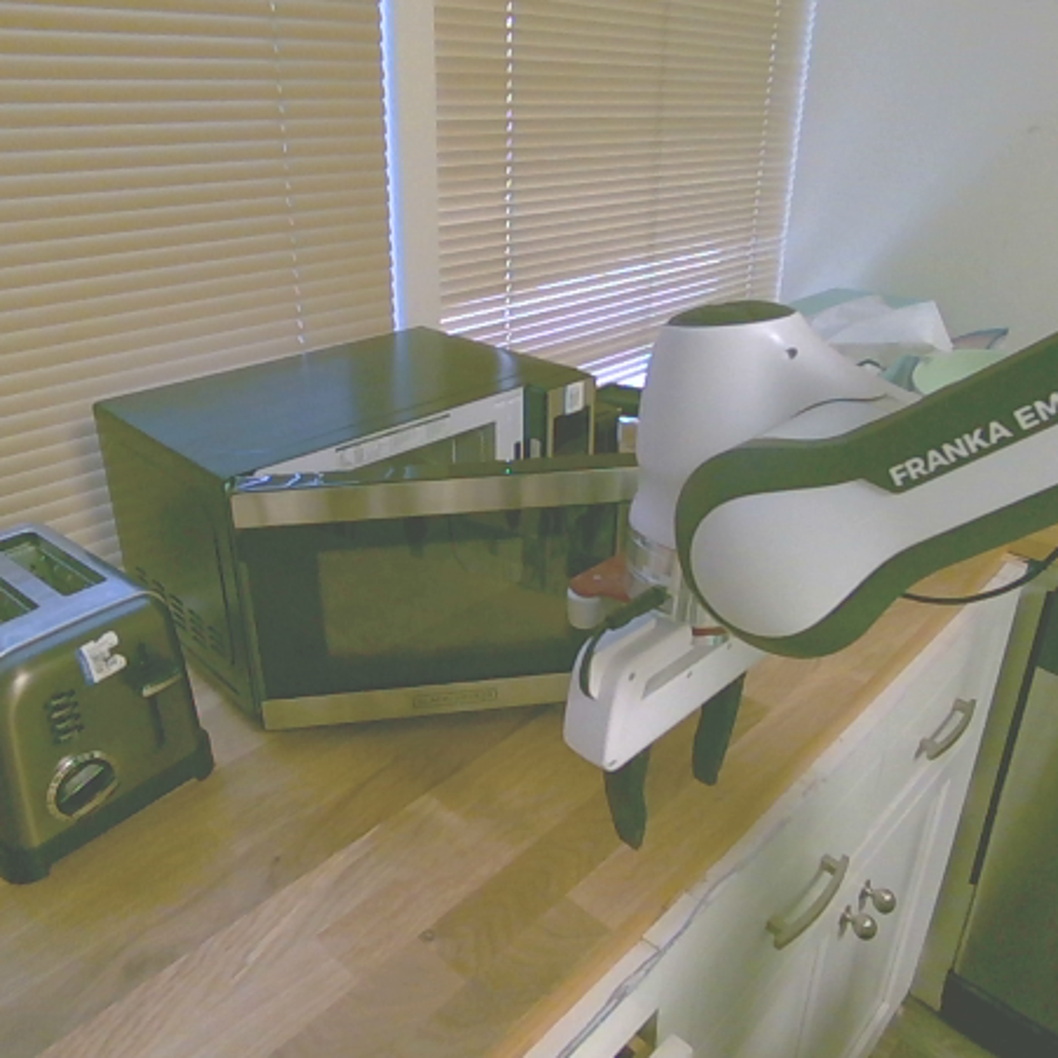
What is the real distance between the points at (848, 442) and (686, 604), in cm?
18.2
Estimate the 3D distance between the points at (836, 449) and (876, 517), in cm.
3.1
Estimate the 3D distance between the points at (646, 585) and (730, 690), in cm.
13.7
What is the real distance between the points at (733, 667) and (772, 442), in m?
0.240
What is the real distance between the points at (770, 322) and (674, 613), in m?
0.171
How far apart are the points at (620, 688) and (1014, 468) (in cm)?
24.1
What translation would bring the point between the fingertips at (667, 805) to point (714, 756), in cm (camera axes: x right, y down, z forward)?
3.5, -3.1, 1.0
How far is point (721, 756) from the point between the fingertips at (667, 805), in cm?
5.1
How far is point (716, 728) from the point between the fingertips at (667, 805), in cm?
6.3
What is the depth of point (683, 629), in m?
0.541
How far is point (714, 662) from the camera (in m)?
0.580
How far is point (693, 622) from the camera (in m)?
0.533
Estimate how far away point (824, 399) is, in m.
0.468
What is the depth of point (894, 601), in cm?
37.4
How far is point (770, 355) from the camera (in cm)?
47.1
